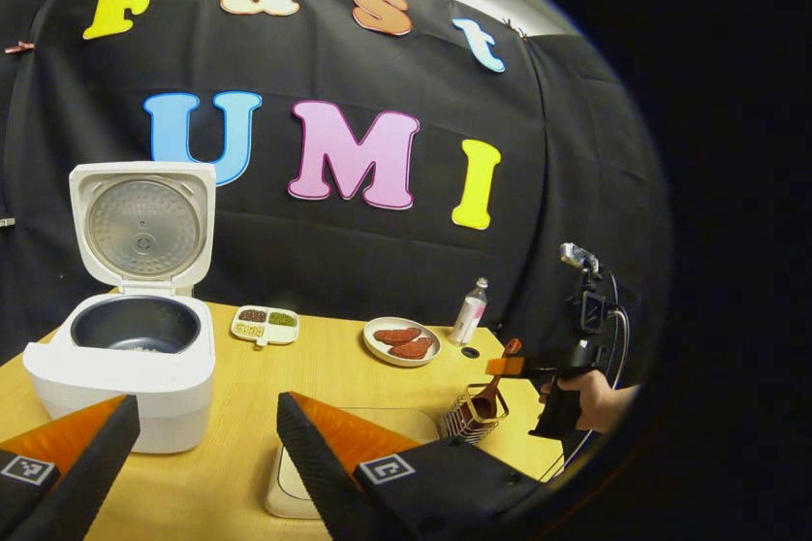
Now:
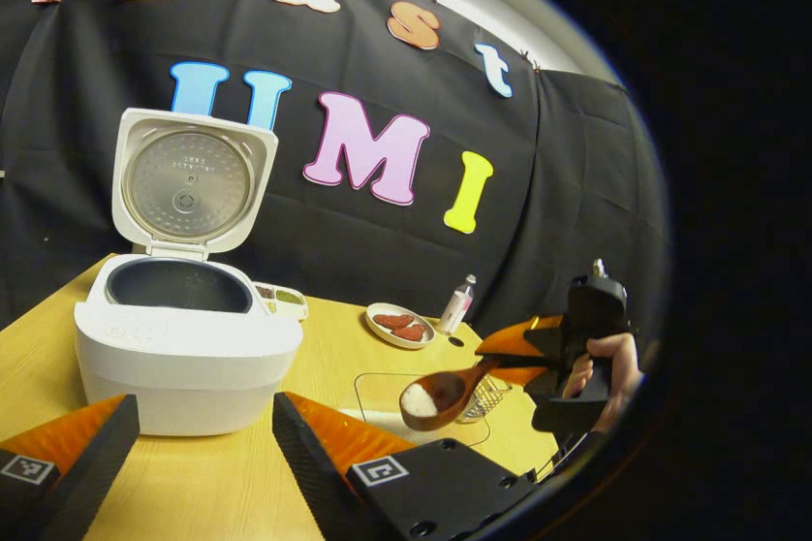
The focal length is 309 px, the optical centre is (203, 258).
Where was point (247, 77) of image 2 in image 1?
[217, 100]
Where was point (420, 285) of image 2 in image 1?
[433, 292]
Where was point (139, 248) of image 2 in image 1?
[113, 288]
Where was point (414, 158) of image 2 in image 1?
[406, 157]
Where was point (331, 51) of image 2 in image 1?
[298, 57]
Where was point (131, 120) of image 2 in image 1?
[77, 178]
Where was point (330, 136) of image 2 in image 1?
[311, 148]
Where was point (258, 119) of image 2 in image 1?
[234, 143]
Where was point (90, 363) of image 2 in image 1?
[44, 396]
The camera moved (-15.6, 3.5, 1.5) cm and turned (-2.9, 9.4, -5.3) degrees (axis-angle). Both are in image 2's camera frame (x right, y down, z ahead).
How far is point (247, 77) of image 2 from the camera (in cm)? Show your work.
In image 1: (217, 100)
Lens distortion: too large to triangulate
Depth ≈ 70.1 cm
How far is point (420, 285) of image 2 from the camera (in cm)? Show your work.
In image 1: (433, 292)
Lens distortion: too large to triangulate
Depth ≈ 80.9 cm
